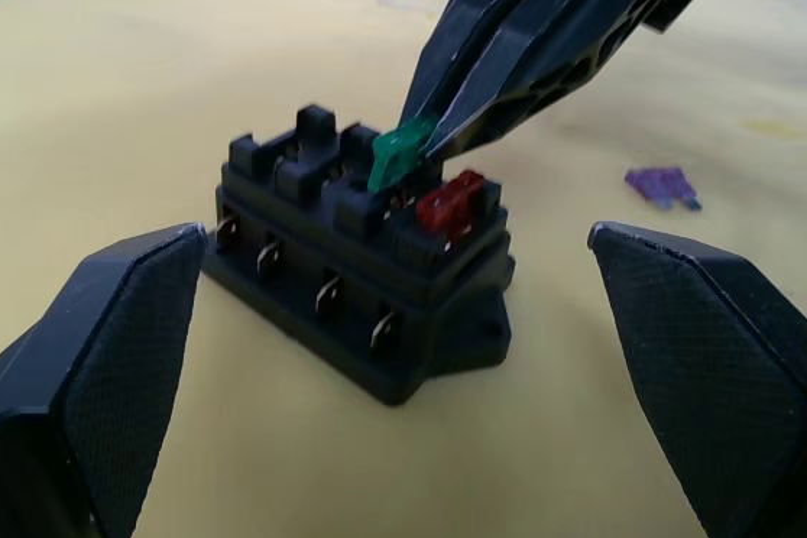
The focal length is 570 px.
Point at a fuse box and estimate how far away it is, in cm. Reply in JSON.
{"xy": [366, 269], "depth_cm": 12.2}
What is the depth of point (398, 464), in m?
0.108
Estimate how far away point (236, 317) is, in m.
0.138
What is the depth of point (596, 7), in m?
0.113
